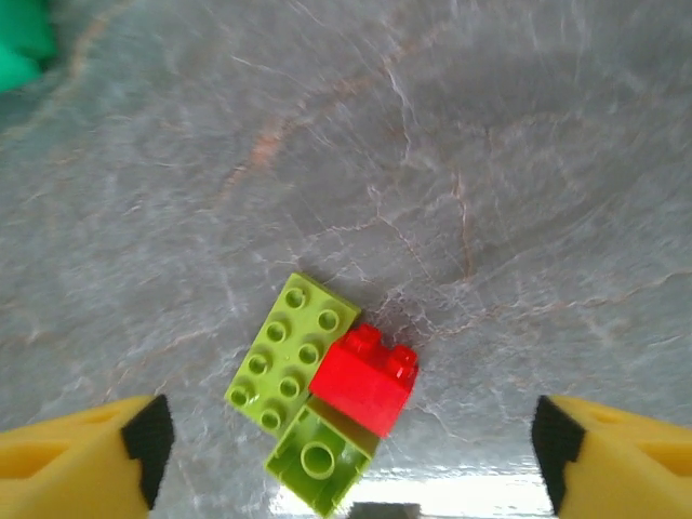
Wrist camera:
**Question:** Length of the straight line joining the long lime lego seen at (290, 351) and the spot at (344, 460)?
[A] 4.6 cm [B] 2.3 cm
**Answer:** A

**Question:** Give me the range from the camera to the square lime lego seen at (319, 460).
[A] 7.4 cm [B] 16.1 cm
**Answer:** B

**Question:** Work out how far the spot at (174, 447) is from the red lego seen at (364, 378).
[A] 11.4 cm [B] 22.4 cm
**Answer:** A

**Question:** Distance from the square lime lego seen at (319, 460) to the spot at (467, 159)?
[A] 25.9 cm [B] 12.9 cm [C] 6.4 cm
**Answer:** B

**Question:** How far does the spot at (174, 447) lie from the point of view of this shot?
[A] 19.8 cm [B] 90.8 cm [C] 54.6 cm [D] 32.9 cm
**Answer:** A

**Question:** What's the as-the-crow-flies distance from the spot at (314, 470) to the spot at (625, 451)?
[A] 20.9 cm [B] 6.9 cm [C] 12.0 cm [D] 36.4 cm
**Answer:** C

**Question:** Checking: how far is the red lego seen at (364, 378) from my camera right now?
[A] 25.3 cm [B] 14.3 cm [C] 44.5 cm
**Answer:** B

